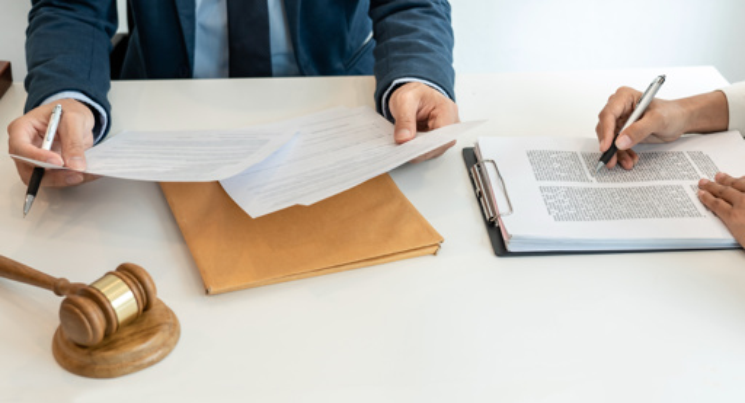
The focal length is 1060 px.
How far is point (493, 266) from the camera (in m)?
1.057
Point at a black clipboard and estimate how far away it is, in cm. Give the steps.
Position in the image: (498, 232)
Edges: (472, 185), (734, 246)
Size in the image = √((734 − 472)² + (246 − 185)²) = 269 px
Actual size ≈ 27.7 cm
Distance from the camera = focal length × actual size ÷ size in the image = 1060 × 27.7 ÷ 269 = 109.2 cm
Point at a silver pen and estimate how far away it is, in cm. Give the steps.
Position in the image: (41, 169)
Edges: (24, 216), (60, 105)
Size in the image = √((60 − 24)² + (216 − 105)²) = 117 px
Actual size ≈ 11.8 cm
Distance from the camera = focal length × actual size ÷ size in the image = 1060 × 11.8 ÷ 117 = 106.9 cm
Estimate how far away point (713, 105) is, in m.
1.236
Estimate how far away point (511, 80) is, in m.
1.407
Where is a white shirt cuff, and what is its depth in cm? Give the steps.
Position in the image: (399, 83)
Edges: (380, 101), (434, 83)
Size in the image = √((434 − 380)² + (101 − 83)²) = 57 px
Actual size ≈ 6.7 cm
Distance from the camera = focal length × actual size ÷ size in the image = 1060 × 6.7 ÷ 57 = 124.6 cm
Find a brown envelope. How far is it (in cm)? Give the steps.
Position in the image: (297, 233)
Edges: (184, 236), (434, 230)
Size in the image = √((434 − 184)² + (236 − 230)²) = 250 px
Actual size ≈ 25.2 cm
Distance from the camera = focal length × actual size ÷ size in the image = 1060 × 25.2 ÷ 250 = 106.8 cm
